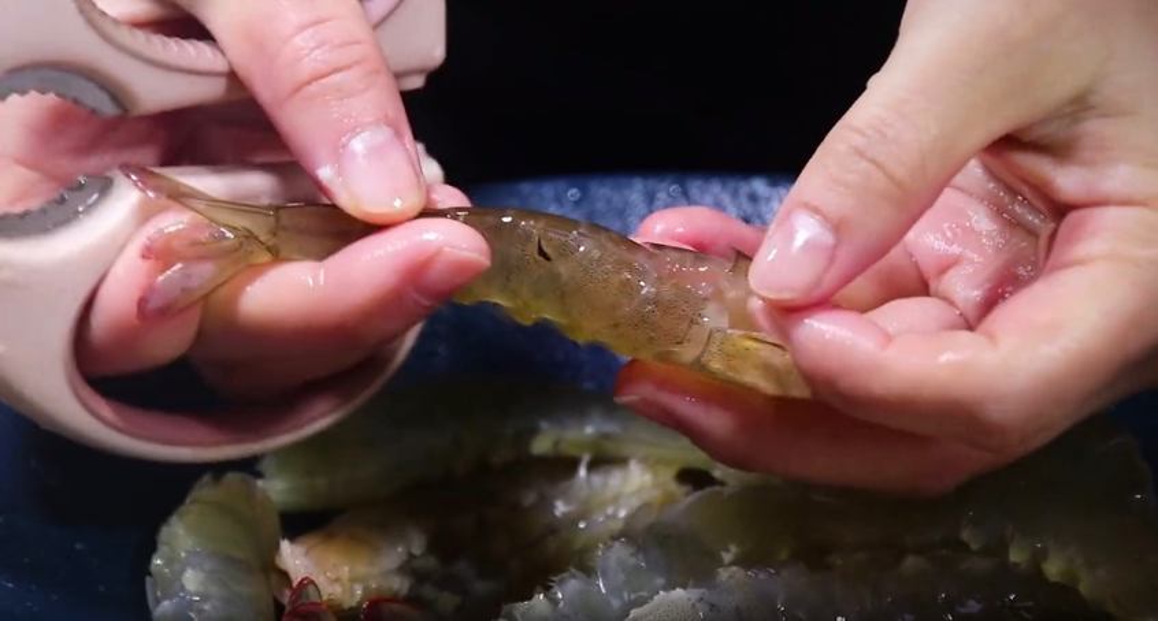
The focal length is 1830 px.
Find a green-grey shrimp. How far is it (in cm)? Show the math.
Location: (516, 275)
Endpoints: (122, 171), (790, 357)
Size in pixels = √((790 - 122)² + (357 - 171)²) = 693 px
Actual size ≈ 11.3 cm
Depth = focal length · actual size / size in pixels = 1830 · 11.3 / 693 = 29.8 cm
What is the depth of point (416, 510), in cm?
36.7
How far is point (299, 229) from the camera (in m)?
0.291
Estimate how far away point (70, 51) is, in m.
0.289
